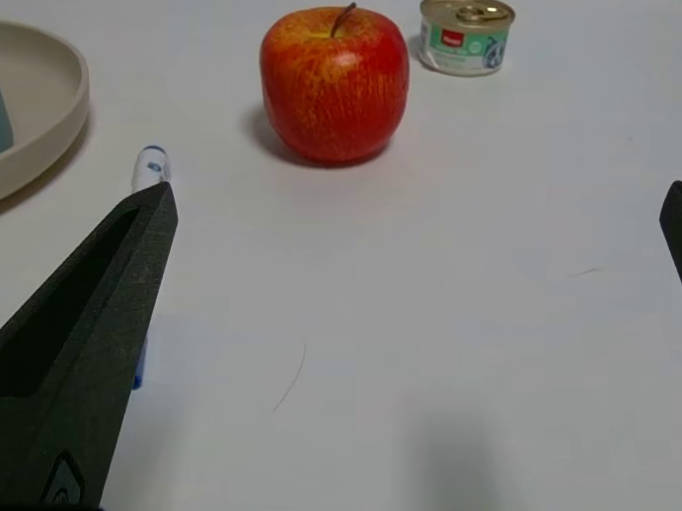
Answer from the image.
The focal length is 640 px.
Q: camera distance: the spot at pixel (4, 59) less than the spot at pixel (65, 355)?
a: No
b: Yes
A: a
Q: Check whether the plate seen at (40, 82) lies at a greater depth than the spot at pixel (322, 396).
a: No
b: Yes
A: b
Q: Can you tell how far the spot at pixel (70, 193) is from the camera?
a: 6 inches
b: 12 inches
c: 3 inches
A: b
